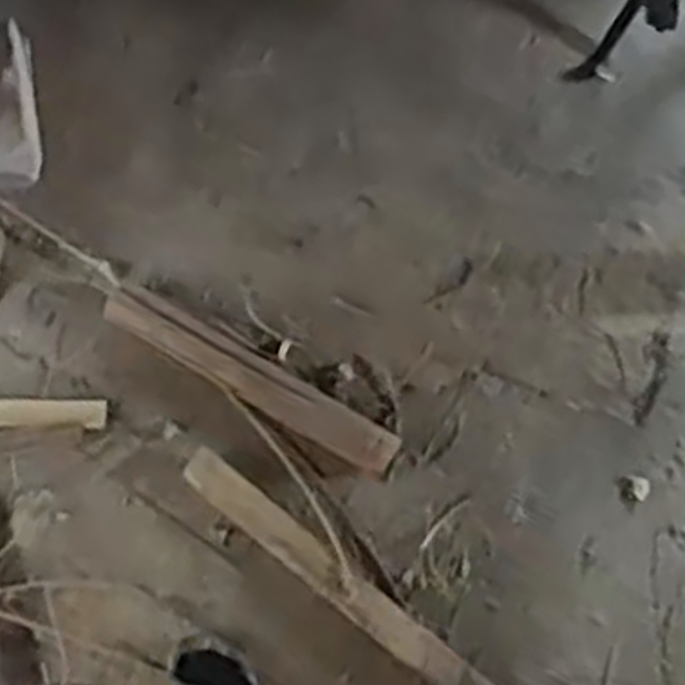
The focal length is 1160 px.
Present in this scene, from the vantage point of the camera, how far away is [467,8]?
1.791 m

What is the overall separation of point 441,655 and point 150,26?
940 millimetres

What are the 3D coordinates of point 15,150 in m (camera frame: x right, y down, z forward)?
(-0.422, -0.248, 1.468)

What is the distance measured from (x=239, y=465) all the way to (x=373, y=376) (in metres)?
0.223

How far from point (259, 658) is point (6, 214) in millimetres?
688

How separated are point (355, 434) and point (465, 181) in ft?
1.338

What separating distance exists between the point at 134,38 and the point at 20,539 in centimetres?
70.9

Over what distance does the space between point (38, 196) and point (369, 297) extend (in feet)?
1.606

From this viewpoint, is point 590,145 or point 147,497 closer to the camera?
point 147,497

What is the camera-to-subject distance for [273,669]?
1514 millimetres

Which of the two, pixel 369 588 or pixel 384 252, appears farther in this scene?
pixel 384 252

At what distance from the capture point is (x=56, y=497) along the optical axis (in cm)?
152.1

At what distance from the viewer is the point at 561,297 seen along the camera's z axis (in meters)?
1.668

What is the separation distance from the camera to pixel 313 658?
4.991 feet

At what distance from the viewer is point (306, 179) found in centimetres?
163.5

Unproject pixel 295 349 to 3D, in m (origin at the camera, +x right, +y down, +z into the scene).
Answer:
(-0.065, 0.010, 1.600)

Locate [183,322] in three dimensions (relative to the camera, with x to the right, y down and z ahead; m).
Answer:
(-0.219, -0.027, 1.590)

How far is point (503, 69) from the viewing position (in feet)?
5.688

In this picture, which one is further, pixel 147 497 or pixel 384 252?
pixel 384 252

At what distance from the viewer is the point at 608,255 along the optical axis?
1686mm

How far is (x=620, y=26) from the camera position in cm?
173.1
